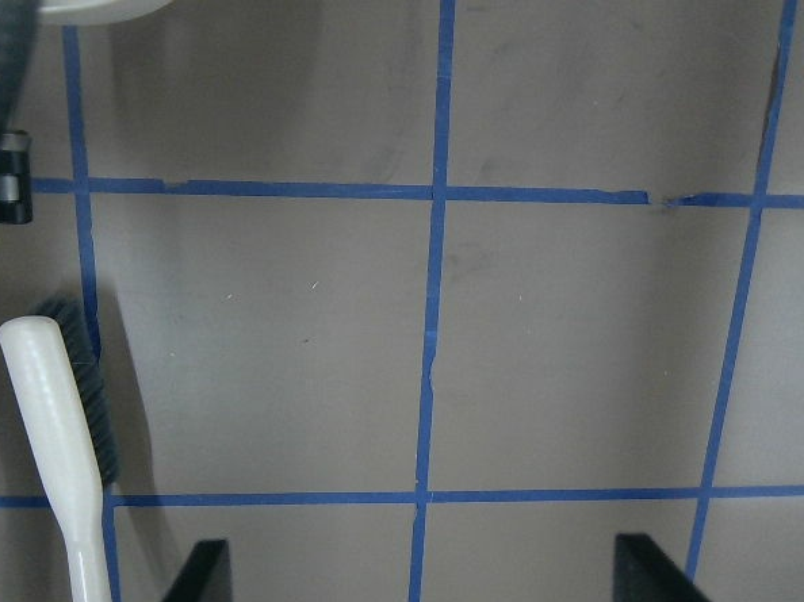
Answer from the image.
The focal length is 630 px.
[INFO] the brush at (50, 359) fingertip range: 32.0 cm
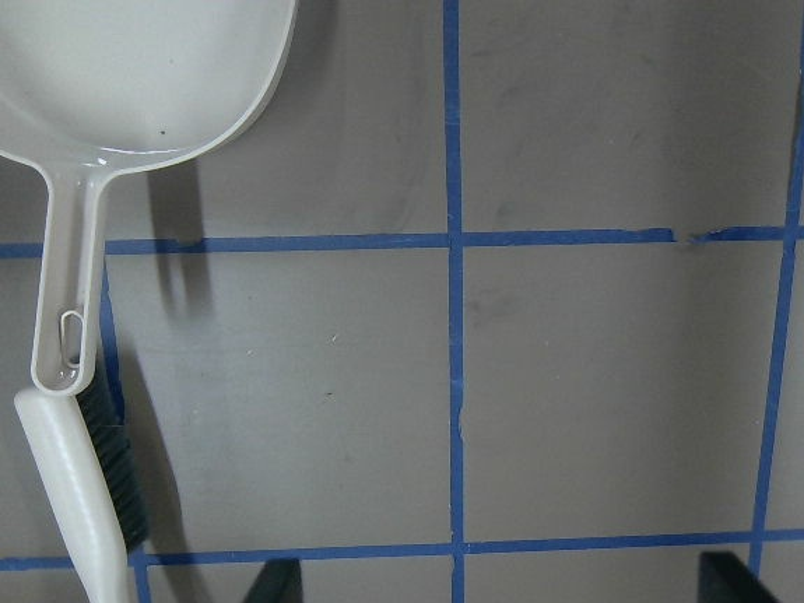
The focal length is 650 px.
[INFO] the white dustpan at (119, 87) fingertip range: 40.5 cm
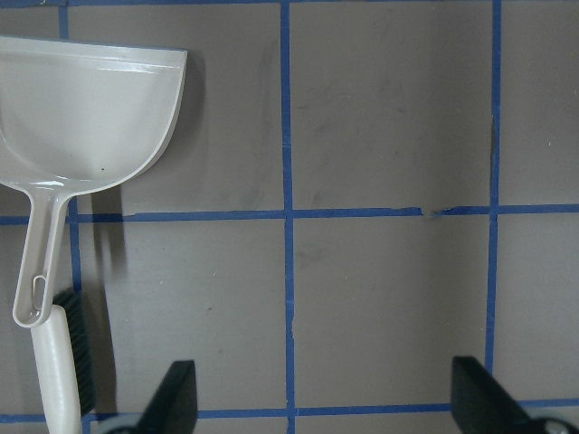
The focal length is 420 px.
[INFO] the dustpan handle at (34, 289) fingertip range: 35.0 cm
